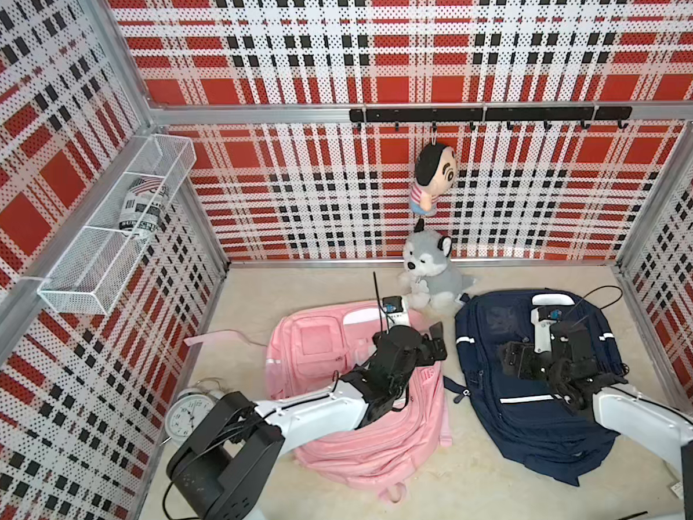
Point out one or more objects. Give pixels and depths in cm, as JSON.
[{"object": "black-haired hanging doll", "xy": [436, 162], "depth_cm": 92.0}]
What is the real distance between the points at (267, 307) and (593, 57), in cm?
93.8
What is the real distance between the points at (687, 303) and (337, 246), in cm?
93.0
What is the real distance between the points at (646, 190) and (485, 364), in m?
0.632
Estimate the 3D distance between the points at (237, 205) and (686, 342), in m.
1.180
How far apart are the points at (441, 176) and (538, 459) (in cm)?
62.0
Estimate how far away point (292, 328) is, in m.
0.999
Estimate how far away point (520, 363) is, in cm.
81.7
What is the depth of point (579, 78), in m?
0.881
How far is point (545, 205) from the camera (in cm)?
115.5
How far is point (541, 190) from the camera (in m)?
1.112
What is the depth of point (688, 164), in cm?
99.4
